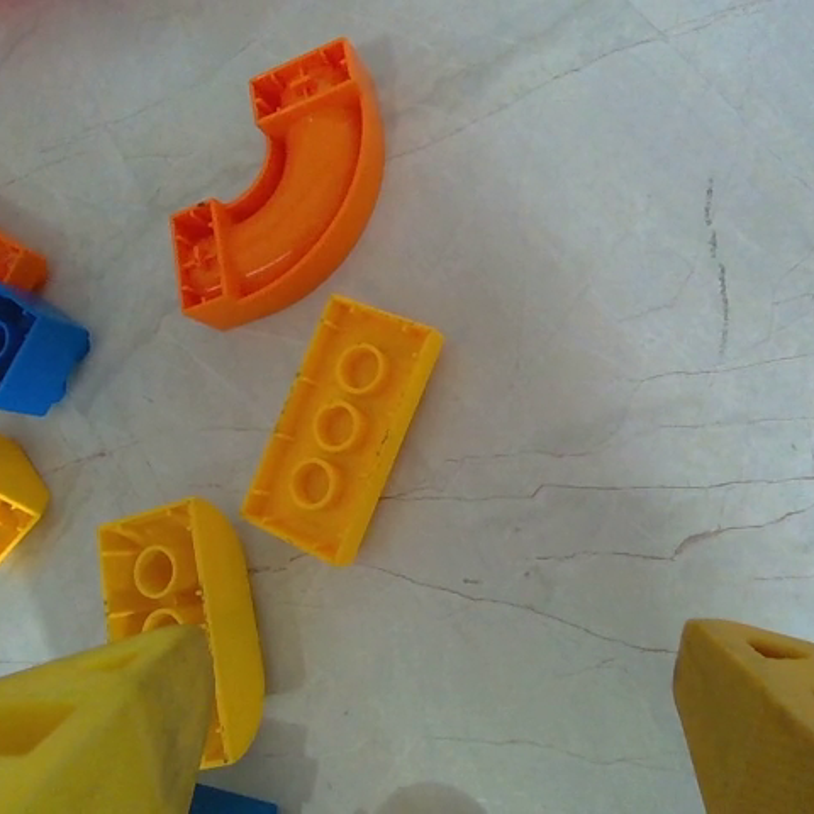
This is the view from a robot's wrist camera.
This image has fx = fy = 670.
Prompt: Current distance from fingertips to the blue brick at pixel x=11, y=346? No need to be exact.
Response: Distance from the claw tips to the blue brick at pixel x=11, y=346 is estimated at 18 centimetres.

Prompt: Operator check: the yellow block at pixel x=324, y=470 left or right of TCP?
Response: With the gripper as reference, the yellow block at pixel x=324, y=470 sits to the left.

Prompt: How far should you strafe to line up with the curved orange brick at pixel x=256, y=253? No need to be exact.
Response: The side-to-side move that centers the gripper on the curved orange brick at pixel x=256, y=253 is 5 centimetres left.

